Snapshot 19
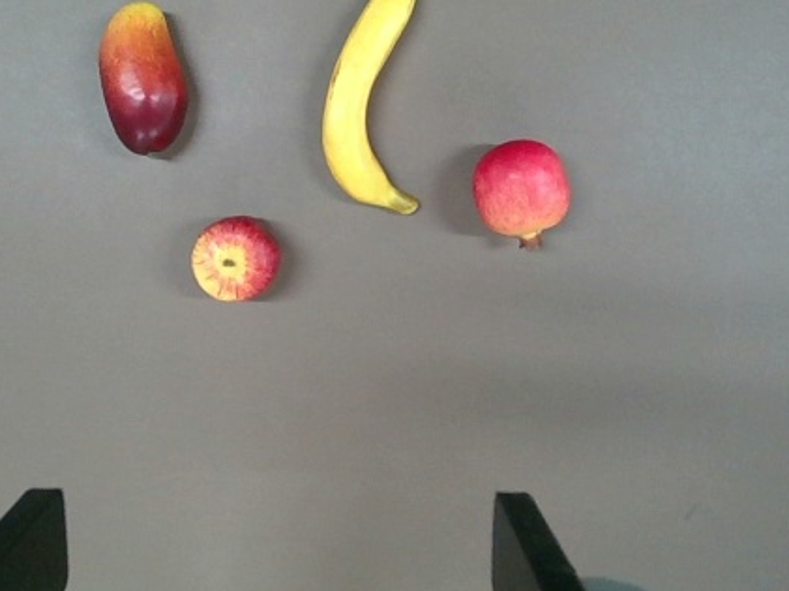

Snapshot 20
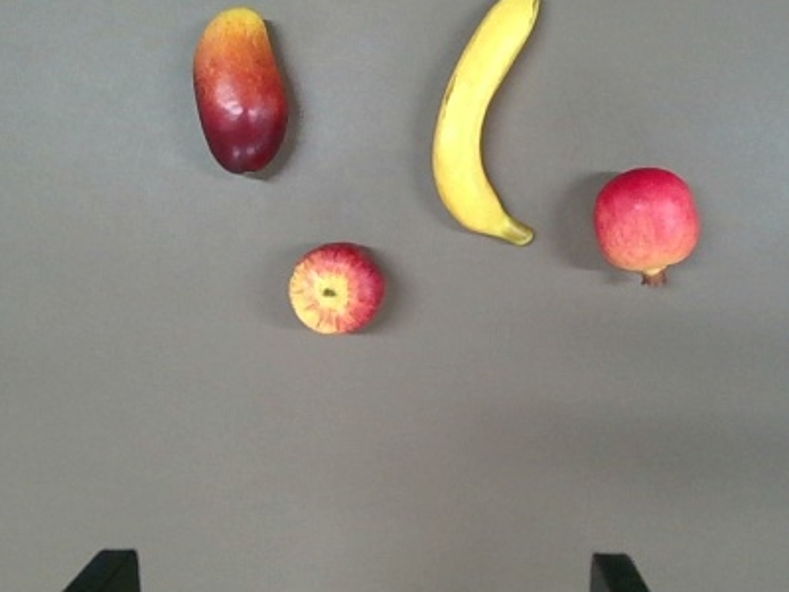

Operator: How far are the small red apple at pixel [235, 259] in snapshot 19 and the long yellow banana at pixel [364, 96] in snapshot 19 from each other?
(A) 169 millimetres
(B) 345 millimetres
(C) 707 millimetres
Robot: (A) 169 millimetres
